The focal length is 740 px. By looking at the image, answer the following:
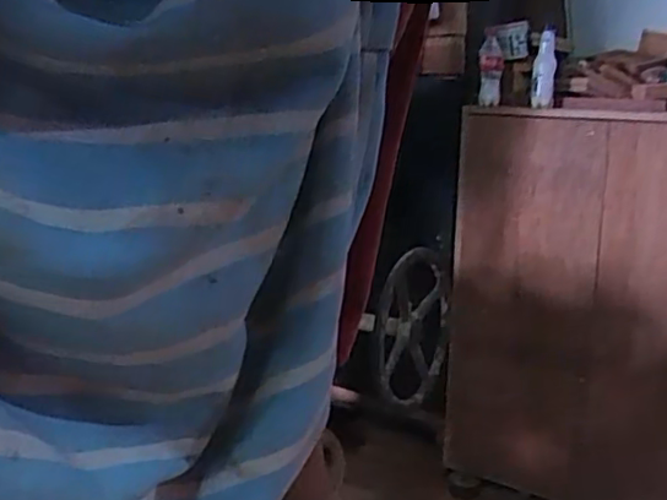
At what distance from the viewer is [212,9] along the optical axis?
0.490 ft

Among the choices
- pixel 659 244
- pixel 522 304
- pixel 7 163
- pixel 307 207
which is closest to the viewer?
pixel 7 163

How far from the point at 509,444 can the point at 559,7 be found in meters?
1.14

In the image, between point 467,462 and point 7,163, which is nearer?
point 7,163

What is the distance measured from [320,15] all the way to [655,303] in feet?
5.42

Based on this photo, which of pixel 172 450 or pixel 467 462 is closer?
pixel 172 450

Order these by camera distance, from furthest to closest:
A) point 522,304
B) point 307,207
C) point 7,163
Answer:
point 522,304 > point 307,207 > point 7,163

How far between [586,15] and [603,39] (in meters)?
0.08

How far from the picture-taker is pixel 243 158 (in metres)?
0.17

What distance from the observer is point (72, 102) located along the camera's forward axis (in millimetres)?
167

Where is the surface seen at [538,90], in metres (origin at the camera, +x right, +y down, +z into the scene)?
(0.498, -0.388, 1.766)

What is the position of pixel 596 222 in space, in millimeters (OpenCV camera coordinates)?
(623, -65, 1718)

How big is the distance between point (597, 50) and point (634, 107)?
31.9cm

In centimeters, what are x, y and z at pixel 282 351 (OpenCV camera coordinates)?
(-1.4, 2.8, 20.7)

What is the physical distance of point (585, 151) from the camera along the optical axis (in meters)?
1.70

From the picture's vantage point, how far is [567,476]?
1.66m

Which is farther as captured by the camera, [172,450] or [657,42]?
[657,42]

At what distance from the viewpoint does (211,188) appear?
0.17m

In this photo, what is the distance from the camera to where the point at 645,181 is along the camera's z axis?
1.65 m

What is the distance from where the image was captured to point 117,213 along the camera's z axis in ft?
0.51

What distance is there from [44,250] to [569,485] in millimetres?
1718

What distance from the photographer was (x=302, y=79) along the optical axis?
173 mm

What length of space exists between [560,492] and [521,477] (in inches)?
3.83
